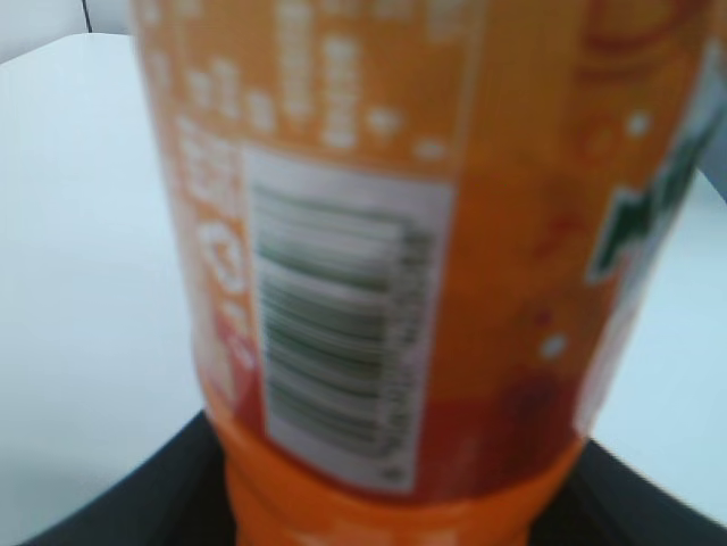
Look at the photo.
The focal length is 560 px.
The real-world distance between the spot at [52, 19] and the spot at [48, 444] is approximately fifty centimetres.
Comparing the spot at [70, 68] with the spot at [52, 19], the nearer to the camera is the spot at [70, 68].
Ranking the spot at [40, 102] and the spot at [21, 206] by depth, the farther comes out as the spot at [40, 102].
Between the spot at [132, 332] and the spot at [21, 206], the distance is twelve centimetres.
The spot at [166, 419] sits twenty-one centimetres from the camera.
